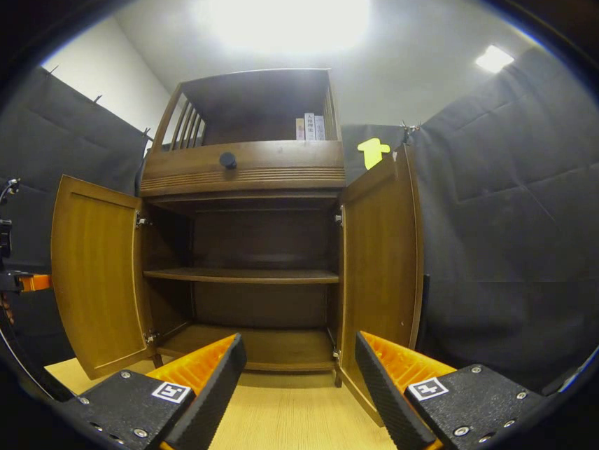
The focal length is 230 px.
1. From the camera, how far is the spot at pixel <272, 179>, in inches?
20.8 in
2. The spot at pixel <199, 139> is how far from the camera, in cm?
86.8 cm
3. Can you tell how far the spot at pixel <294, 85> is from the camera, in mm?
720 mm
